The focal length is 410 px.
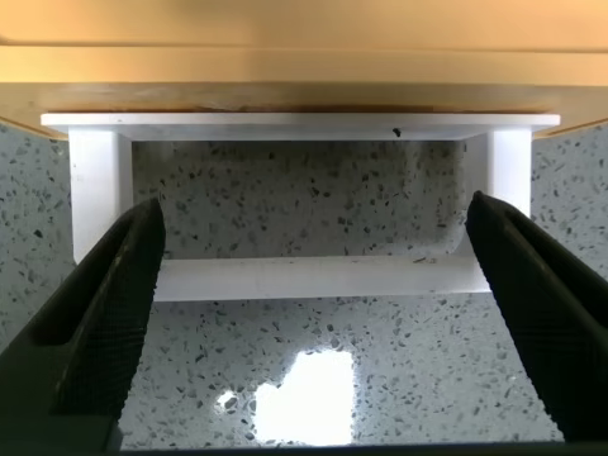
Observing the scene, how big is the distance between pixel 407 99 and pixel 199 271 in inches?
3.09

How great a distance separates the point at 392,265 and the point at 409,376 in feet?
0.232

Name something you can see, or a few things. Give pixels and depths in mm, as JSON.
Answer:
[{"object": "yellow-tan drawer", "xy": [291, 51], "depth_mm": 91}]

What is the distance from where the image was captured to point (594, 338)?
74 millimetres

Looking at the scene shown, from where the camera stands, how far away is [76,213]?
0.393ft

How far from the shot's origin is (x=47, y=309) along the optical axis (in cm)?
7.5

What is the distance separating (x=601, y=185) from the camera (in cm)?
18.6

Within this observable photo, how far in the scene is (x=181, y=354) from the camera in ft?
0.547

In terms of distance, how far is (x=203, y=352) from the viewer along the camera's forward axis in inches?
6.60

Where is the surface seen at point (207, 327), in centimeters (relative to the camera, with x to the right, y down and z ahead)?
(-4.0, 4.1, 16.8)

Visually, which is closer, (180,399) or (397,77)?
(397,77)

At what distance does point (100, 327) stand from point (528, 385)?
0.183m

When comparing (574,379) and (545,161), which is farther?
(545,161)

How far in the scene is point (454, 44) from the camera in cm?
9.9

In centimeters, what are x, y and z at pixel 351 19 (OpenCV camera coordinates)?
(1.1, -4.9, 9.7)

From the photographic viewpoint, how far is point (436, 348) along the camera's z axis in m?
0.179

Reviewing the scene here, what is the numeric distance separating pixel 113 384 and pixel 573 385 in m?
0.088

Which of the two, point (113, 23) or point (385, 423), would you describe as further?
point (385, 423)
